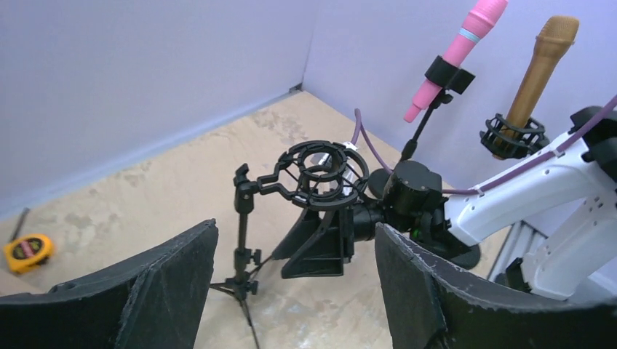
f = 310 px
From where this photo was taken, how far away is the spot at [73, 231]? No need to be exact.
546mm
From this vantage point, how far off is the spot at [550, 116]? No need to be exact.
635mm
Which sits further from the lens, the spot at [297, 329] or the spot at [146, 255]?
the spot at [297, 329]
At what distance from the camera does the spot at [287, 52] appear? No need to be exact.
899mm
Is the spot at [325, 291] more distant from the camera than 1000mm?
no
